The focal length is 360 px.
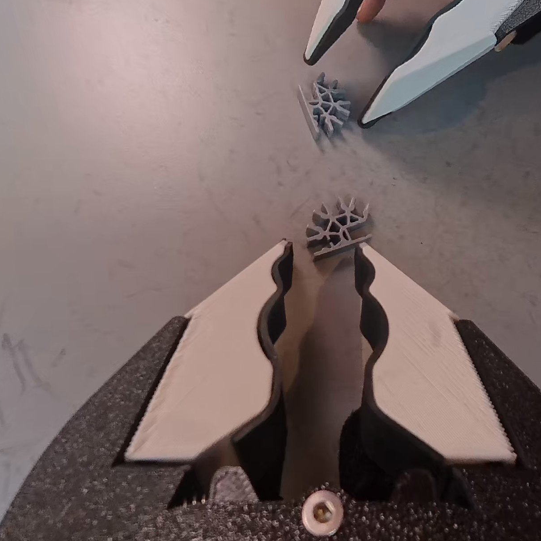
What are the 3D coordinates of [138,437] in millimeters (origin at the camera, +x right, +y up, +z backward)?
(-23, -31, -70)

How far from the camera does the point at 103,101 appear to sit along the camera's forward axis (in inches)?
7.15

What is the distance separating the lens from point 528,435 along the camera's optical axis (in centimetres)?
5.8

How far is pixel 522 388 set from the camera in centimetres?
6.7

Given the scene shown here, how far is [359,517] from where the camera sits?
0.159 feet

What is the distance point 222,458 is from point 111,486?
0.018m

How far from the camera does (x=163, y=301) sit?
152 millimetres

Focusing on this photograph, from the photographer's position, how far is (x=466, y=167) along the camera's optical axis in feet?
0.578

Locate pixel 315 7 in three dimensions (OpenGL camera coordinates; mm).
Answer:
(28, 147, -207)

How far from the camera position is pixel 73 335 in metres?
0.148

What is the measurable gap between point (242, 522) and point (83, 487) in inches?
1.13

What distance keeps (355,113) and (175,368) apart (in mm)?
158

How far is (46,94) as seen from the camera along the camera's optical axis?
0.597ft

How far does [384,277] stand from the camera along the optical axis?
0.109 metres

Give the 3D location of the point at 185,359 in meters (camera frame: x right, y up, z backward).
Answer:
(-0.018, -0.021, -0.087)
